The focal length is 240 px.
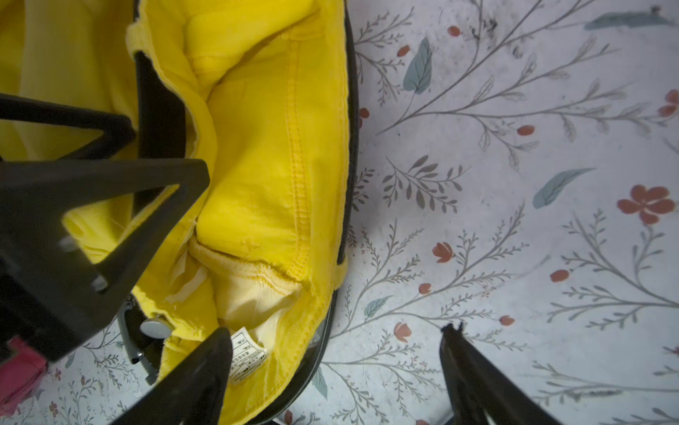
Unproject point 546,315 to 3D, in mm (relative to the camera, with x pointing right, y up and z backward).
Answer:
(121, -58, -137)

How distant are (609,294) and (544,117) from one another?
0.096m

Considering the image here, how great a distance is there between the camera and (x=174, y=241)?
0.604ft

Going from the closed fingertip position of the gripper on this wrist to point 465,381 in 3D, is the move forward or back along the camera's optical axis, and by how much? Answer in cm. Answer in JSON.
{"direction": "back", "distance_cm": 1.8}

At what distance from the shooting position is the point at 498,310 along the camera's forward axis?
0.475 feet

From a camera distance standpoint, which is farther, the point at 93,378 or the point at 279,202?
the point at 93,378

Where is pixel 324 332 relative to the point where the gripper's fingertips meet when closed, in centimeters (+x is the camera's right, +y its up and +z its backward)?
(-0.8, -2.1, -5.3)

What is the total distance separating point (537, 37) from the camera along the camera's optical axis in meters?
0.135

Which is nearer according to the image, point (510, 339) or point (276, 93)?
point (510, 339)

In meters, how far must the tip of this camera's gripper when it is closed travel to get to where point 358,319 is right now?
0.085

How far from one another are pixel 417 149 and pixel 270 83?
117mm

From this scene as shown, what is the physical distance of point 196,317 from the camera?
16.8 cm

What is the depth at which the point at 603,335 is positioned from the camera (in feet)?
0.423

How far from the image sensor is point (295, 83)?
17.5 centimetres

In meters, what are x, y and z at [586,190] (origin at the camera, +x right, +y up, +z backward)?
(0.137, 0.009, -0.130)

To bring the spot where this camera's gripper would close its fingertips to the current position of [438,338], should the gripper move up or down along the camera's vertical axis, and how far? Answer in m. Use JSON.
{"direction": "down", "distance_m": 0.030}

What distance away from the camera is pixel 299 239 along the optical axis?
17.9 centimetres

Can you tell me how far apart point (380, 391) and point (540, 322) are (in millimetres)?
111

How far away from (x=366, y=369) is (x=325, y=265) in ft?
0.295

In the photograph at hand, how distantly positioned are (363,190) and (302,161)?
0.161ft

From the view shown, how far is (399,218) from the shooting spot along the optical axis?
0.163 metres

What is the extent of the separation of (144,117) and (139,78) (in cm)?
2.1

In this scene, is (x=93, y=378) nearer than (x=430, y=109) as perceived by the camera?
No

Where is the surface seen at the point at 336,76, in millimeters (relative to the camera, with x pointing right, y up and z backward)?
(0, 70, -137)

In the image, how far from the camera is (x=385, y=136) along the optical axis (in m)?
0.165
